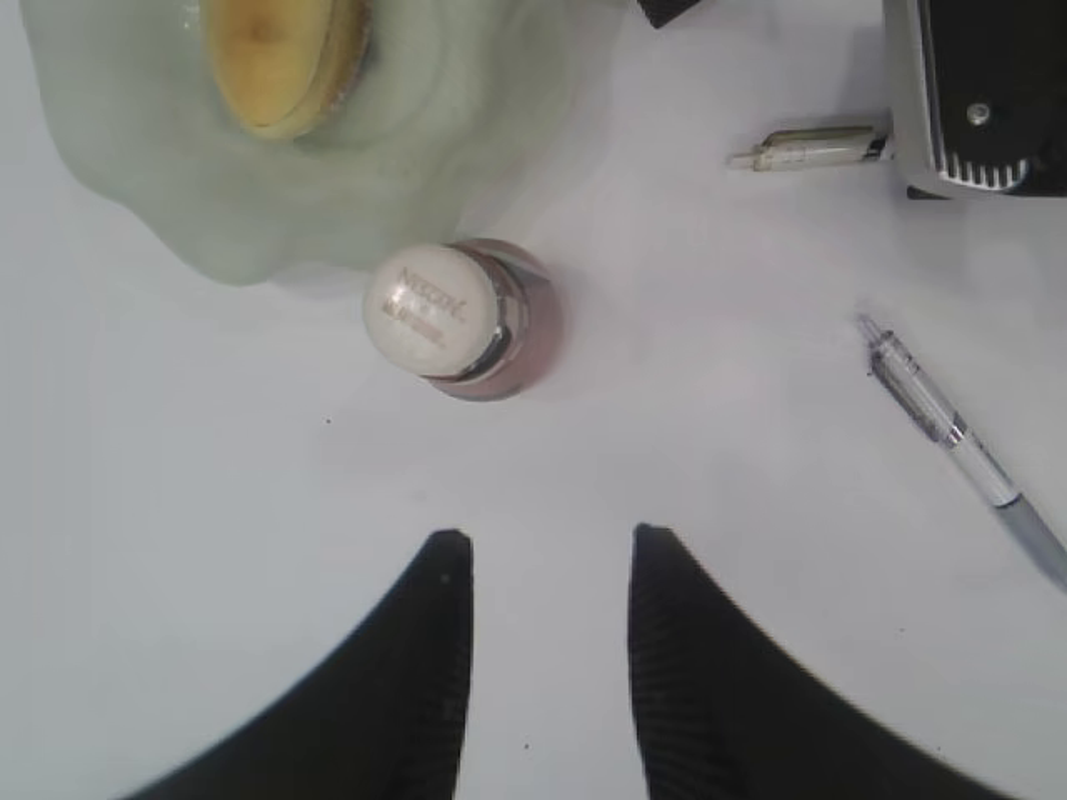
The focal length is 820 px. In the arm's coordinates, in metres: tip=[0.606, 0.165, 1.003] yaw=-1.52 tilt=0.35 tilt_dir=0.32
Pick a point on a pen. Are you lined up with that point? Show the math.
Pen: pixel (894, 365)
Going straight down, the gripper lands at: (593, 430)
Error right in the picture ≈ 0.123 m
Error up in the picture ≈ 0.030 m
Picture right, in the arm's axes = (cos(yaw), sin(yaw)) = (cos(-1.52), sin(-1.52)) = (0.051, -0.999)
Picture up, in the arm's axes = (-sin(yaw), cos(yaw)) = (0.999, 0.051)
Move = error right · picture right + error up · picture up = 0.123 · (0.051, -0.999) + 0.030 · (0.999, 0.051) = (0.036, -0.121) m
New position = tip + move = (0.606, 0.165) + (0.036, -0.121) = (0.642, 0.044) m
Distance to move = √(0.036² + (-0.121)²) = 0.126 m
Lined up (within 0.02 m)? 0.126 ≥ 0.02, so no
